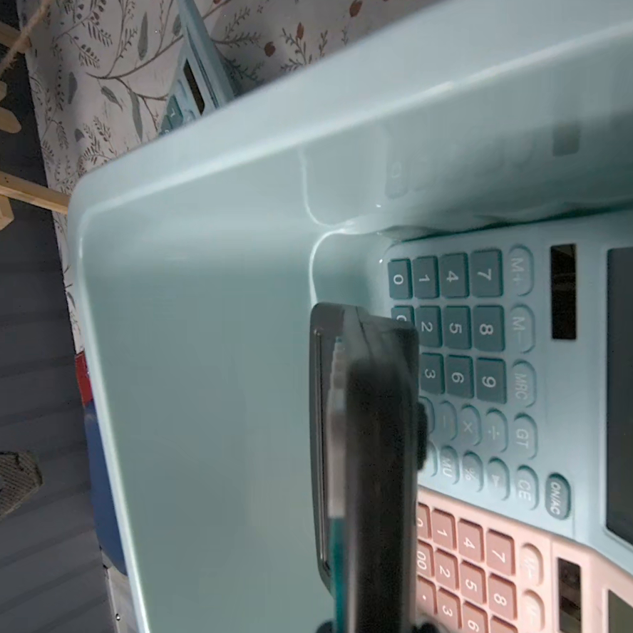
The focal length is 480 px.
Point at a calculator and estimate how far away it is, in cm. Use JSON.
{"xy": [544, 310], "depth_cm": 18.8}
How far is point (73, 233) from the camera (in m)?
0.161
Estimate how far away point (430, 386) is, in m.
0.237
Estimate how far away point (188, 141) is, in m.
0.110
